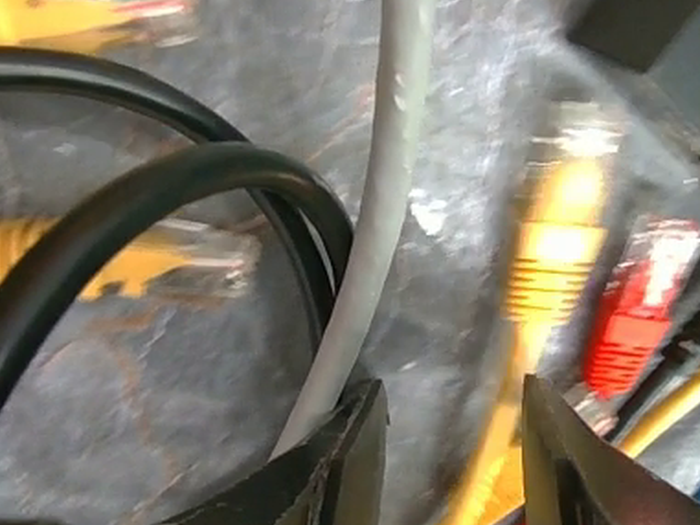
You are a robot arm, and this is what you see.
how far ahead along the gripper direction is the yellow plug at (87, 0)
About 1.2 cm
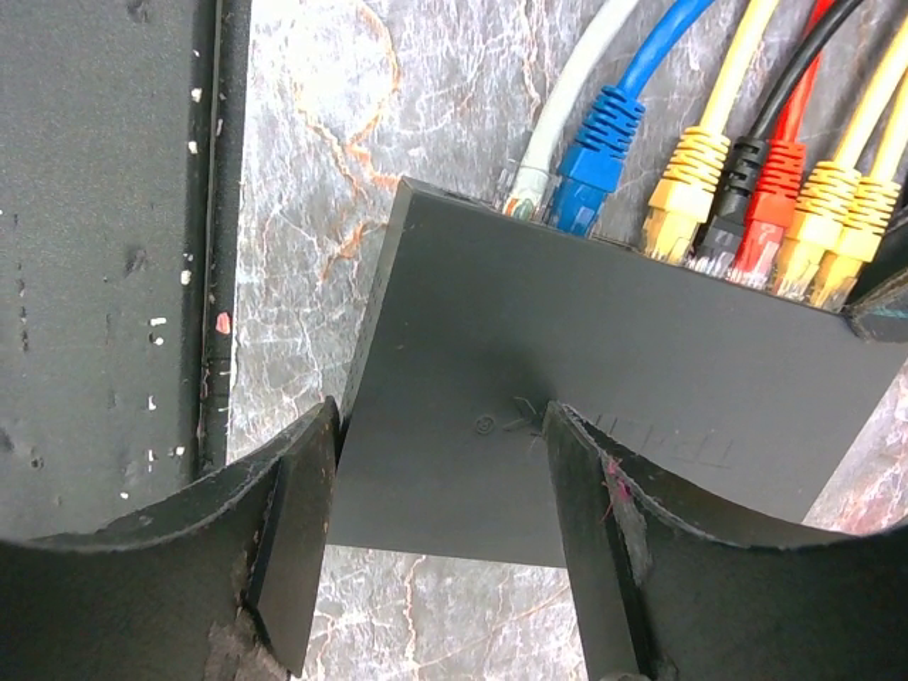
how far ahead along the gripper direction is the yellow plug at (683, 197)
About 4.6 cm
